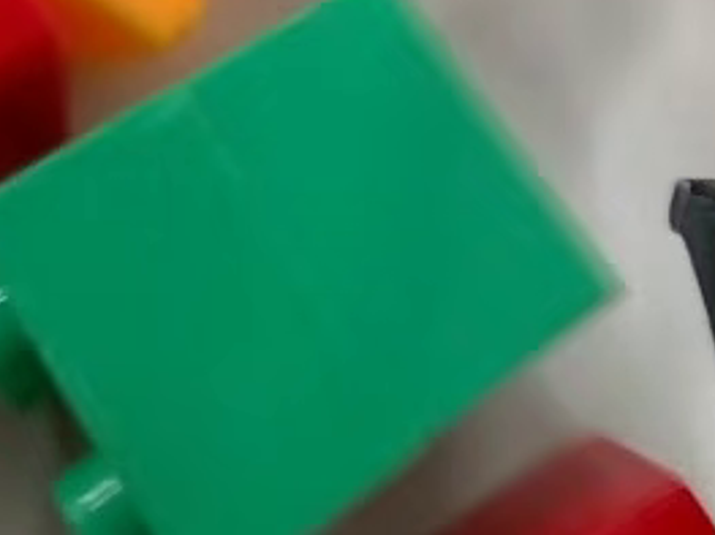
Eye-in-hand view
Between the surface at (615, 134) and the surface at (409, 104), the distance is 4 centimeters.
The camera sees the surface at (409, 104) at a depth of 9 centimeters.
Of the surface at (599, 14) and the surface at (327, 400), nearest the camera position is the surface at (327, 400).
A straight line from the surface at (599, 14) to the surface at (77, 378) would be 8 centimeters long.
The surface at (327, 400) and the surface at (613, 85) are 6 centimeters apart.
